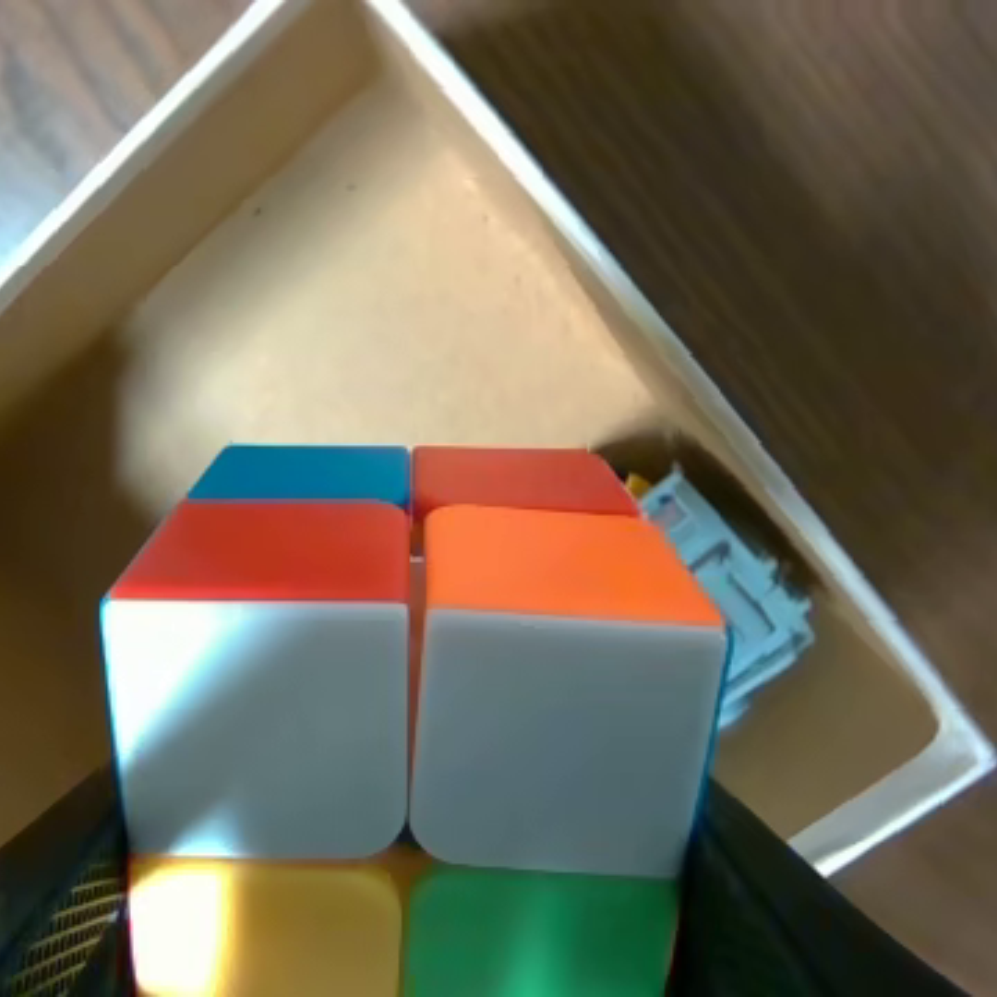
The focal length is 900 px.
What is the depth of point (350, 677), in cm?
7.7
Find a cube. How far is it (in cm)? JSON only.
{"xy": [571, 627], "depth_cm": 7.5}
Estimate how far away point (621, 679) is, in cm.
7.6
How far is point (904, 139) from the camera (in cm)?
23.2
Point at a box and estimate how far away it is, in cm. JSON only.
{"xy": [314, 275], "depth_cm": 24.9}
